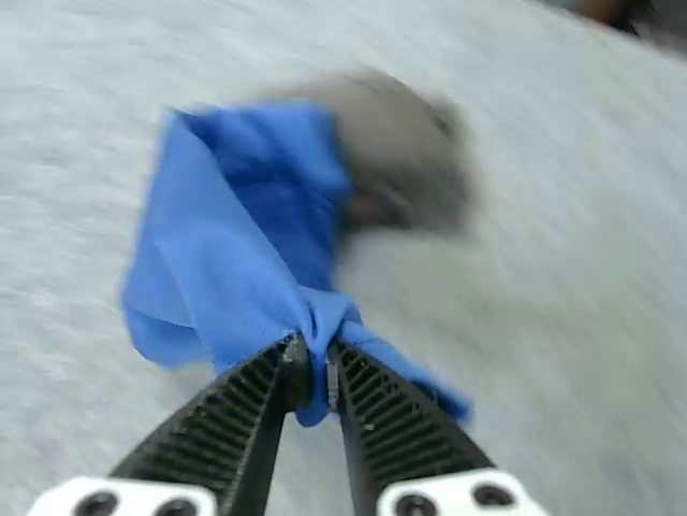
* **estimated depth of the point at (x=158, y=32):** 13.9 inches
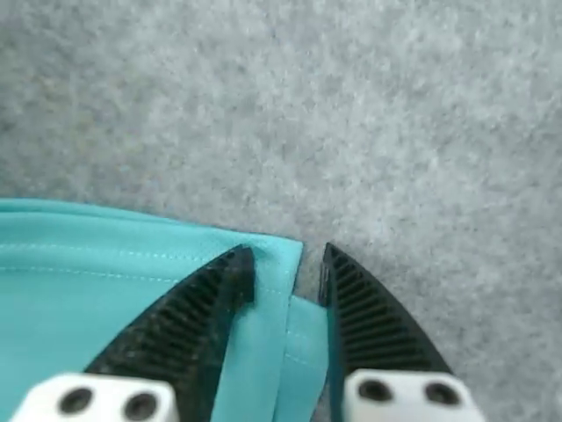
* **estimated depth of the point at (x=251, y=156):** 4.7 inches
